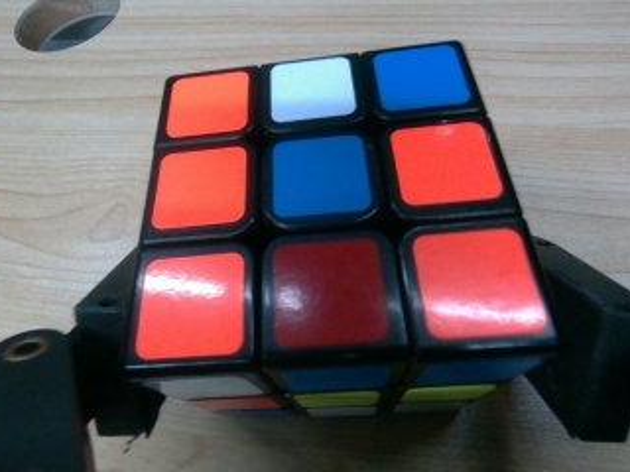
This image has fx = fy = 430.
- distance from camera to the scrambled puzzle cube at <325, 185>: 6 cm
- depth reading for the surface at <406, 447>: 10 cm
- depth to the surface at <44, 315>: 12 cm
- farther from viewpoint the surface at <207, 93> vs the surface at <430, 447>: The surface at <430, 447>
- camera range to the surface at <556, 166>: 13 cm
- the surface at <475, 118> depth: 6 cm
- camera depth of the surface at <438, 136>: 6 cm
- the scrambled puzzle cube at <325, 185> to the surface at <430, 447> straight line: 7 cm
